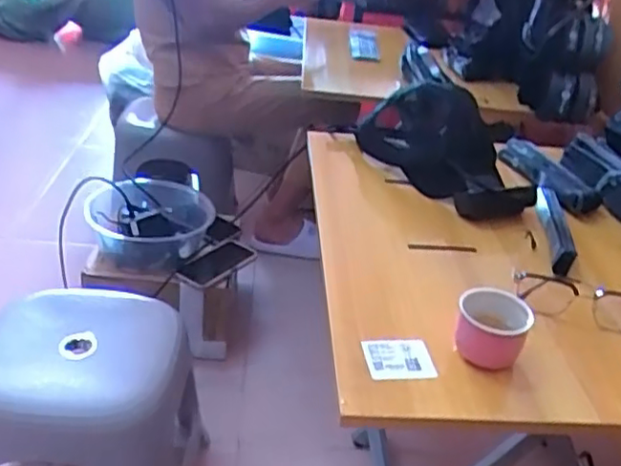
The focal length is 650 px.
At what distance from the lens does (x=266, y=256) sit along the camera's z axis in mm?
1594

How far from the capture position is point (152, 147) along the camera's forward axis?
163.6cm

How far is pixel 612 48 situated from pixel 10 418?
46.69 inches

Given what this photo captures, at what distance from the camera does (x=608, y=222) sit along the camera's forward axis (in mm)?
843

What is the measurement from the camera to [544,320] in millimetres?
663

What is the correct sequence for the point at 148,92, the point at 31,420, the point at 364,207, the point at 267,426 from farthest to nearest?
the point at 148,92 → the point at 267,426 → the point at 364,207 → the point at 31,420

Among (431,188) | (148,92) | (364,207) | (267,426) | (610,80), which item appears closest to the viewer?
(364,207)

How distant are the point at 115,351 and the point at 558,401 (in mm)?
558

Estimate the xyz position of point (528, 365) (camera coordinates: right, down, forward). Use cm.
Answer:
(19.7, 12.0, 58.5)

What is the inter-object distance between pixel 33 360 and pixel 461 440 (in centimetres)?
68.2

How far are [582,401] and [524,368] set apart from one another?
0.178 ft

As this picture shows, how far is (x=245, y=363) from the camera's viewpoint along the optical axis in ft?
4.02

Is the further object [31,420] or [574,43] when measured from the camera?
[574,43]

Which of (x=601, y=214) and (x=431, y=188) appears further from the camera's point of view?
(x=431, y=188)

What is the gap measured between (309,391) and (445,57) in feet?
2.72

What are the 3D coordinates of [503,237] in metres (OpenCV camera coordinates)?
(0.234, 0.005, 0.782)

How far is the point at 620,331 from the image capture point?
0.64 meters

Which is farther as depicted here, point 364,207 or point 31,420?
point 364,207

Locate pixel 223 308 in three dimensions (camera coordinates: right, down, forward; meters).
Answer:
(-0.163, 0.142, 1.209)

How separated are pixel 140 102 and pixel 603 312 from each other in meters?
1.35

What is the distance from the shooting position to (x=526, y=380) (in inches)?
22.70

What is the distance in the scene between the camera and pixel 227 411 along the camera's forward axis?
1158 millimetres

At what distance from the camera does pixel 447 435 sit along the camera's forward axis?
1.09 meters
